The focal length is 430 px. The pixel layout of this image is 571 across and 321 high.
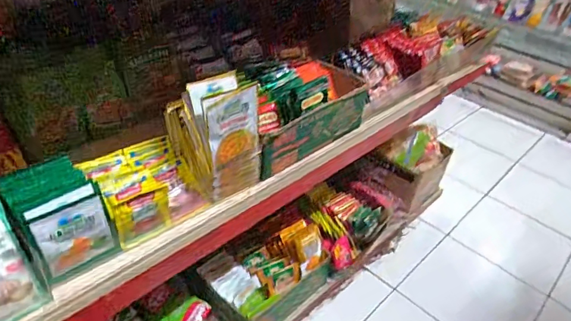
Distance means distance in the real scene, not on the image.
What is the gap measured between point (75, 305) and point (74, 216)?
10.3 cm

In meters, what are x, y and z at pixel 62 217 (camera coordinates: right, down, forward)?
(-0.229, 0.058, 0.440)

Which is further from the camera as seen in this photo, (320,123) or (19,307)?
(320,123)

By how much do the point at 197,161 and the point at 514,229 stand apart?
135.0 centimetres

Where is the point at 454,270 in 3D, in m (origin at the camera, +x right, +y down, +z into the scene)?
(0.523, 0.340, 1.327)

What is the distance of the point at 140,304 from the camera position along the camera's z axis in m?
0.86

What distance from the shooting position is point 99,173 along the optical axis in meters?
0.54

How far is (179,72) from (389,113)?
41.7 centimetres

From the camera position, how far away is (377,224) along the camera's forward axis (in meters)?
1.10

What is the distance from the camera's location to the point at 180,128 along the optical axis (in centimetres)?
57.5

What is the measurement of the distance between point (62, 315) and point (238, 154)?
10.75 inches

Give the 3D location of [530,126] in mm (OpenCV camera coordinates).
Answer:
(1093, -152, 1908)

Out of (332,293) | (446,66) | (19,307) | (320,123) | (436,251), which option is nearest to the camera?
(19,307)

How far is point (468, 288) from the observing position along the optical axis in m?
1.30

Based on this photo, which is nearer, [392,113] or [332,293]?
[392,113]

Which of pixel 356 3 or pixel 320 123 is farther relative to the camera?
pixel 356 3

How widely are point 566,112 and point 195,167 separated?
1.79 meters

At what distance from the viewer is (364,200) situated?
3.887ft

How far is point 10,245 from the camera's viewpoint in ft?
1.46

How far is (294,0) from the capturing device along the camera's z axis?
0.94m

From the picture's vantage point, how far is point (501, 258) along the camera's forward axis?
163.0 centimetres

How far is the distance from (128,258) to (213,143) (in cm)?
17.3

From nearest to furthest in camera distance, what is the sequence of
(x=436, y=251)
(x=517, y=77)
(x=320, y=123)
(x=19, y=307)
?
(x=19, y=307) → (x=320, y=123) → (x=436, y=251) → (x=517, y=77)
